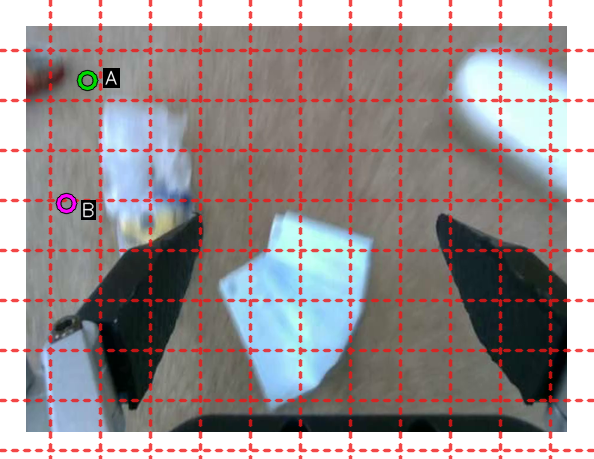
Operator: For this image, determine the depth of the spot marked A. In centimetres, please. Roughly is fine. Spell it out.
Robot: Forty-one centimetres
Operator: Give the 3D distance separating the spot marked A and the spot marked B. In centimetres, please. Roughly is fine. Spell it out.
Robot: Sixteen centimetres
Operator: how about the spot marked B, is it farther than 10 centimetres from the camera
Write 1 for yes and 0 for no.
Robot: 1
